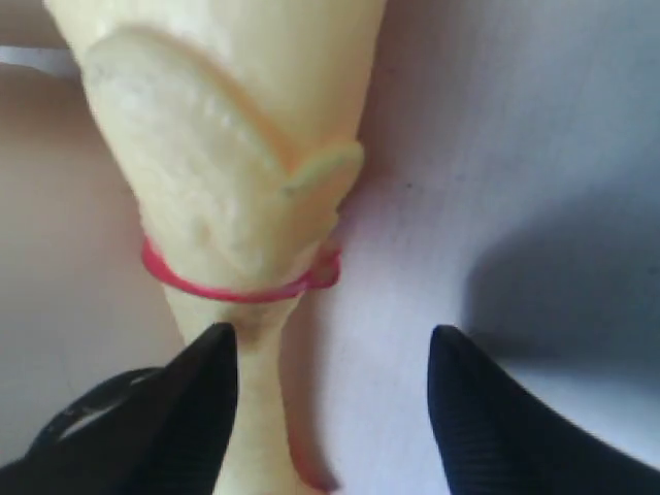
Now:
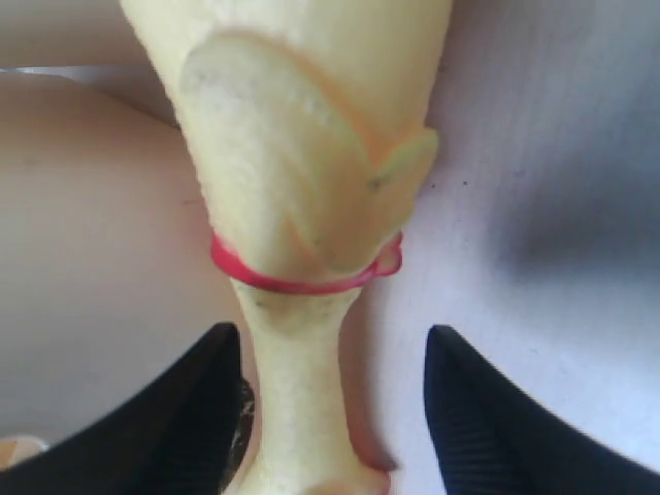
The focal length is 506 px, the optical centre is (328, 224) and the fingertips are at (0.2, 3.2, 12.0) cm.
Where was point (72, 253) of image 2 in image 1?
out of view
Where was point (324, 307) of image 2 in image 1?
[255, 317]
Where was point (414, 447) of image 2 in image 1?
[355, 466]
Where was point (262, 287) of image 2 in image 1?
[187, 293]
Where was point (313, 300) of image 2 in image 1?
[241, 308]
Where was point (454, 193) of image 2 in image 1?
[397, 201]
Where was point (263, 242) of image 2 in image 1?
[182, 246]
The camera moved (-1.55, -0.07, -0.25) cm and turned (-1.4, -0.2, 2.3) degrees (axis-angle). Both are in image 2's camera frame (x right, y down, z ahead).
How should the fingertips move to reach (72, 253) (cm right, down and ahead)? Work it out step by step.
In image 1: out of view, so can't triangulate
Depth ~ 12.1 cm
Right of the camera = (x - centre x) * depth / focal length = (72 - 328) * 12.1 / 506 = -6.1 cm
Down from the camera = (y - centre y) * depth / focal length = (253 - 224) * 12.1 / 506 = 0.7 cm
Offset = (right, down, depth) - fingertips = (-6.1, 0.7, 12.1) - (0.2, 3.2, 12.0) = (-6.3, -2.5, 0.1) cm
Between the fingers? no
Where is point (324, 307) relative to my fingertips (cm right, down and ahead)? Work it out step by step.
In image 1: (255, 317)
Lens distortion: small
Corrected for the turn = (255, 317) rotated by (1.4, 0.2, -2.3) degrees = (261, 307)
Disparity in x = 261 - 324 = -63 px
Pixels from centre = 261 - 328 = -67 px
Depth = (focal length * move right - pixels from centre * move ahead) / disparity = (506 * (-1.55) - (-67) * (-0.25)) / (-63) = (-784.3 - 16.75) / (-63) = -801.05 / (-63) = 12.7 cm
Right of the camera = (x - centre x) * depth / focal length = (324 - 328) * 12.7 / 506 = -0.1 cm
Down from the camera = (y - centre y) * depth / focal length = (307 - 224) * 12.7 / 506 = 2.1 cm
Offset = (right, down, depth) - fingertips = (-0.1, 2.1, 12.7) - (0.2, 3.2, 12.0) = (-0.3, -1.1, 0.7) cm
Between the fingers? maybe
